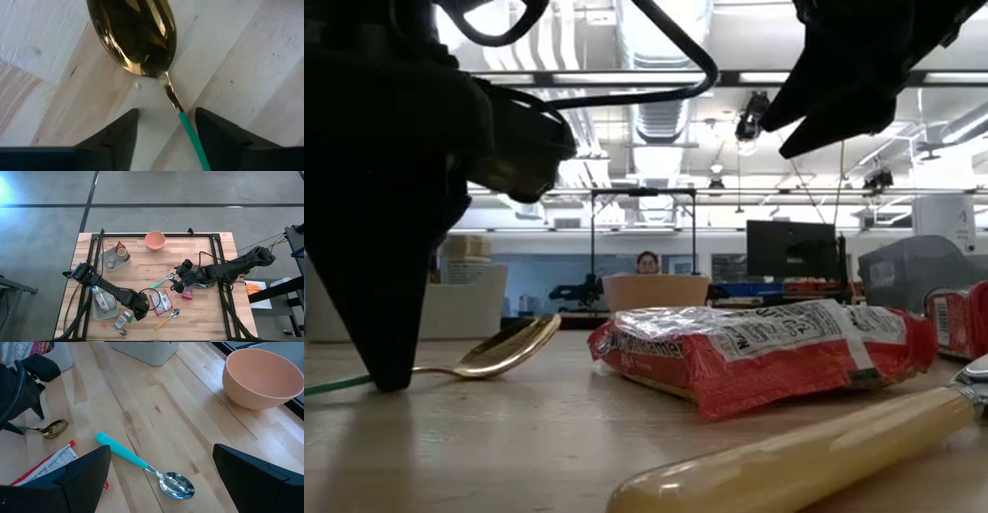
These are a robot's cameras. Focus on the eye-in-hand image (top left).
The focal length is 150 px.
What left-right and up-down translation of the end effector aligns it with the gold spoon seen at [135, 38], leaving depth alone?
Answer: left 0.8 inches and up 2.0 inches
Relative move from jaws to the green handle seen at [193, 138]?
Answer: right 0.7 inches, down 0.7 inches and back 0.2 inches
